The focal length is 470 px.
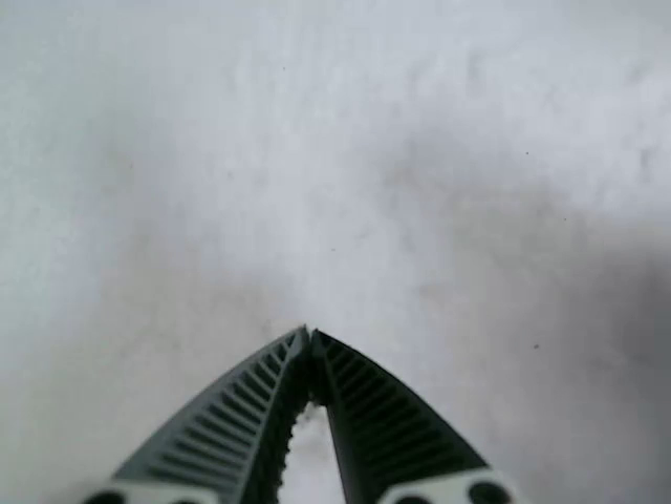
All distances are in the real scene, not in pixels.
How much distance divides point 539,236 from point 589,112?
0.148 feet

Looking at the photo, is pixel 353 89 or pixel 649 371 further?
pixel 353 89

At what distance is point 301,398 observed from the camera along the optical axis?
0.375 feet

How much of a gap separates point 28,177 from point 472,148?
175mm

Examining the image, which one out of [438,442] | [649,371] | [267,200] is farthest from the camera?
[267,200]

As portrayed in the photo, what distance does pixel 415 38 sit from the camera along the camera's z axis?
174mm

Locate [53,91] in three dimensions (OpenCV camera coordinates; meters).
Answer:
(-0.118, -0.067, 0.199)

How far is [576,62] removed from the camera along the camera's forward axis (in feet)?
0.530

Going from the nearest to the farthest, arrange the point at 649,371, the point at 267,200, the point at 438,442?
the point at 438,442 → the point at 649,371 → the point at 267,200

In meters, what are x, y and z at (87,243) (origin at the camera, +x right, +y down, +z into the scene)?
(-0.096, -0.004, 0.183)

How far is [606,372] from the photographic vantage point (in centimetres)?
14.5

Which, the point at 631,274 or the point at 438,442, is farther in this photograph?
the point at 631,274

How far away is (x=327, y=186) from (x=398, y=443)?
10.3 cm

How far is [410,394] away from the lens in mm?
100

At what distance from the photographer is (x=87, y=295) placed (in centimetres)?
18.0

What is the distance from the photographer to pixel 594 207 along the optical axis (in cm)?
15.3

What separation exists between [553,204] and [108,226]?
0.161 meters

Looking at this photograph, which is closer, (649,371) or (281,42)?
(649,371)

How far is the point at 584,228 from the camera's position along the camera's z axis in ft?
0.500

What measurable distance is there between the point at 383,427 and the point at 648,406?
0.322 ft

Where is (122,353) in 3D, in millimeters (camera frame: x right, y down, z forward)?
(-78, 37, 173)

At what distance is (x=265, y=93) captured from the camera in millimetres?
181
